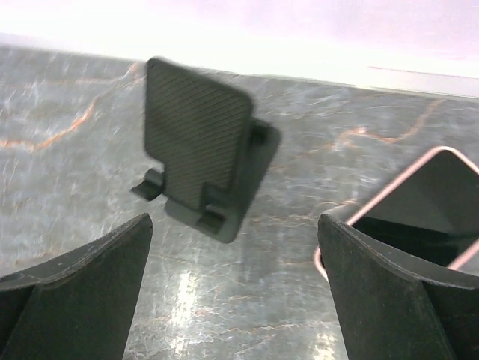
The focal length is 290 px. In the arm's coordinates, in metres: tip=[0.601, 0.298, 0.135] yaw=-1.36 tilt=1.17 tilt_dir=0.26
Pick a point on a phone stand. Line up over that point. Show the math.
Phone stand: pixel (215, 150)
Where the gripper would land: (251, 242)
Offset right in the image ≈ -0.013 m
Offset up in the image ≈ 0.046 m
Image right, in the arm's axes = (cos(yaw), sin(yaw)) = (cos(-1.36), sin(-1.36)) = (0.209, -0.978)
Image up, in the arm's axes = (-sin(yaw), cos(yaw)) = (0.978, 0.209)
Move = offset right · image right + offset up · image up = -0.013 · (0.209, -0.978) + 0.046 · (0.978, 0.209) = (0.042, 0.022) m
New position = tip + move = (0.601, 0.298) + (0.042, 0.022) = (0.643, 0.320) m
Distance to move = √(0.042² + 0.022²) = 0.047 m
Lined up before the move (within 0.02 m)? 0.047 ≥ 0.02, so no
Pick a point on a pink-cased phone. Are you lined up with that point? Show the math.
Pink-cased phone: pixel (465, 256)
Where the gripper would land: (251, 242)
Offset right in the image ≈ 0.166 m
Offset up in the image ≈ -0.015 m
Image right, in the arm's axes = (cos(yaw), sin(yaw)) = (cos(-1.36), sin(-1.36)) = (0.209, -0.978)
Image up, in the arm's axes = (-sin(yaw), cos(yaw)) = (0.978, 0.209)
Move = offset right · image right + offset up · image up = 0.166 · (0.209, -0.978) + (-0.015) · (0.978, 0.209) = (0.020, -0.165) m
New position = tip + move = (0.601, 0.298) + (0.020, -0.165) = (0.621, 0.133) m
Distance to move = √(0.020² + (-0.165)²) = 0.166 m
Lined up (within 0.02 m)? 0.166 ≥ 0.02, so no
